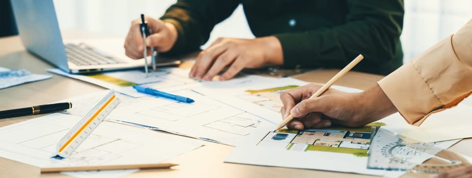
Question: Which is the far one, the blue marker pen at 162,94 or the wooden pencil at 108,167?
Options: the wooden pencil | the blue marker pen
Answer: the blue marker pen

Question: Estimate the distance between the camera and the spot at 403,151.
Options: 41.3 inches | 27.5 inches | 18.3 inches
Answer: 41.3 inches

Question: Where along the depth axis is the spot at 219,146, counting from the camera?
Options: 42.9 inches | 13.2 inches | 23.8 inches
Answer: 42.9 inches

Question: How far is the blue marker pen at 162,94 away from the spot at 112,139?
Options: 53.7 inches | 9.6 inches | 30.2 inches | 17.0 inches
Answer: 9.6 inches

Question: What's the distance to the spot at 112,139 from the camera position?
Options: 152.4 inches | 23.4 inches | 81.6 inches | 43.7 inches
Answer: 43.7 inches

Question: What's the depth of the spot at 179,150 in this frame?
Options: 42.2 inches | 25.3 inches
Answer: 42.2 inches

